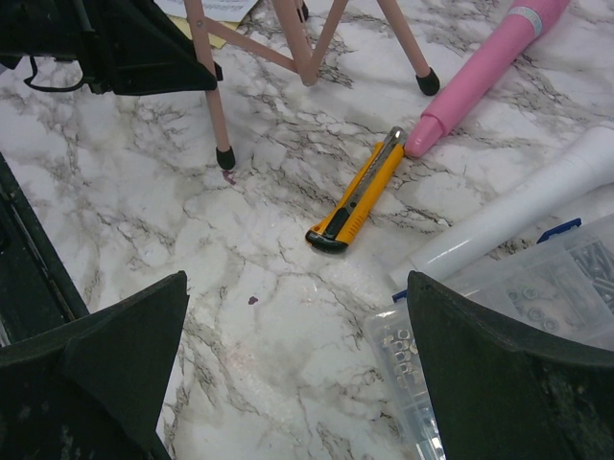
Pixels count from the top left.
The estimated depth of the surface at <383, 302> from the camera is 12.6 in.
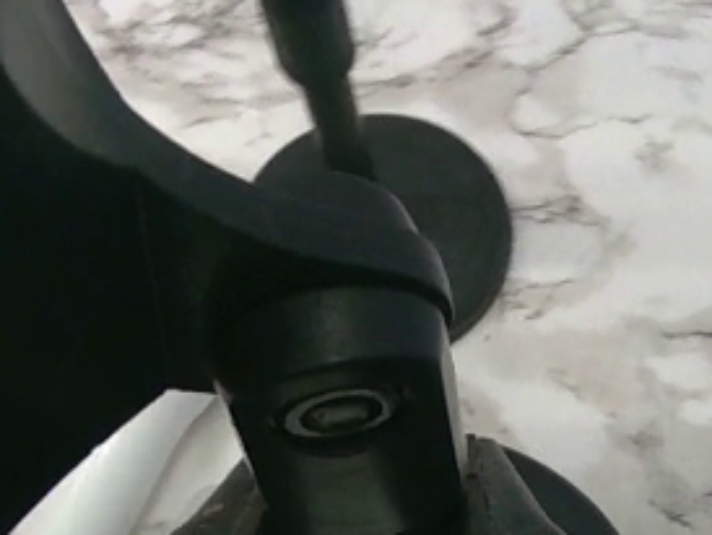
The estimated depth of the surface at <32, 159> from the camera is 2.7 in.
